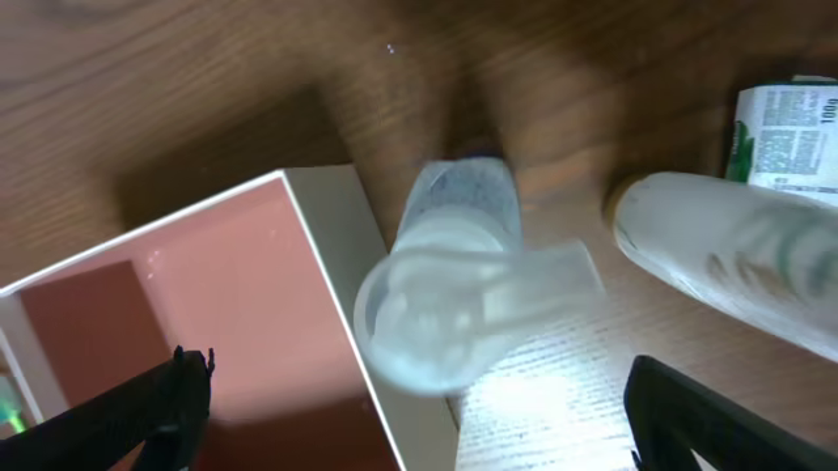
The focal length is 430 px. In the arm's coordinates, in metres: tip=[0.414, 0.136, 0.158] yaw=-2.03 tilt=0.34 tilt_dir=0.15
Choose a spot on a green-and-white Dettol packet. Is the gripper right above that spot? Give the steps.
Green-and-white Dettol packet: at (783, 155)
Going straight down, the gripper lands at: (415, 385)
Gap right in the image ≈ 0.142 m
Gap up in the image ≈ 0.057 m
Image right, in the arm's axes = (cos(yaw), sin(yaw)) = (cos(-2.03), sin(-2.03)) = (-0.443, -0.896)
Image up, in the arm's axes = (-sin(yaw), cos(yaw)) = (0.896, -0.443)
Move = gap right · image right + gap up · image up = 0.142 · (-0.443, -0.896) + 0.057 · (0.896, -0.443) = (-0.012, -0.152) m
New position = tip + move = (0.414, 0.136) + (-0.012, -0.152) = (0.402, -0.016) m
Distance to move = √((-0.012)² + (-0.152)²) = 0.152 m
Lined up (within 0.02 m)? 0.152 ≥ 0.02, so no
